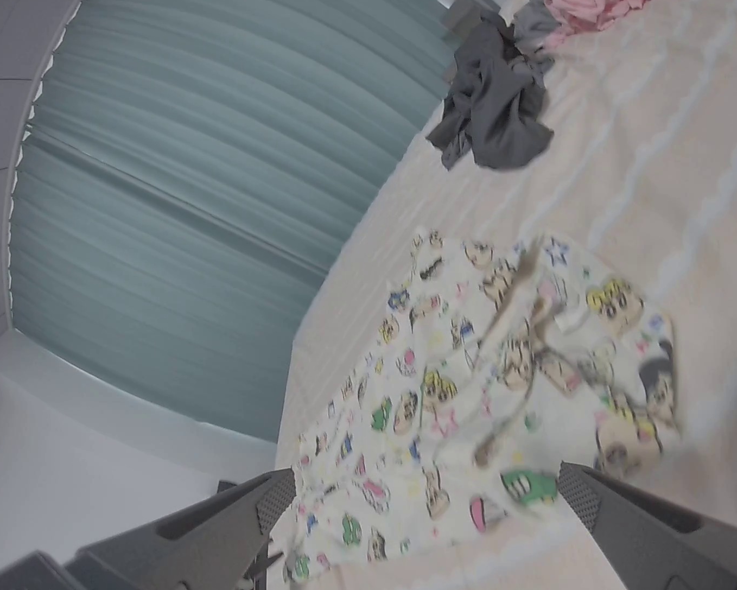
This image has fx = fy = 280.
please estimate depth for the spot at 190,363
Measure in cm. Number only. 188.9
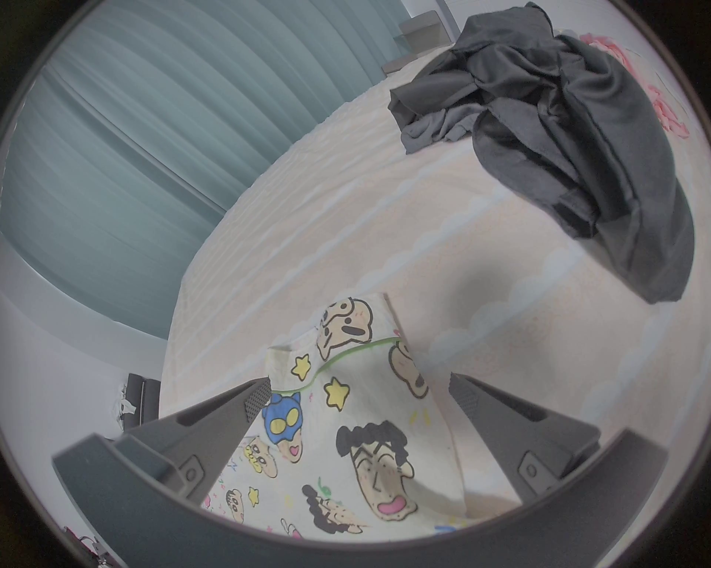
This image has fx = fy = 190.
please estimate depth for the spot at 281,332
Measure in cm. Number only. 18.9
